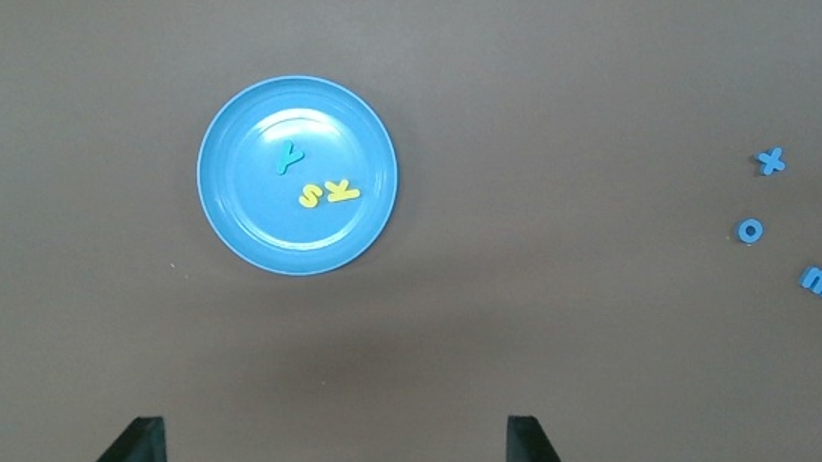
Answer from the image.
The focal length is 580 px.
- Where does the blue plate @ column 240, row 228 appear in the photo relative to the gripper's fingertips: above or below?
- above
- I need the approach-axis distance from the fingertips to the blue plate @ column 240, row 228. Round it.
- roughly 43 centimetres
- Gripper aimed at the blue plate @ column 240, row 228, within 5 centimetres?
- no
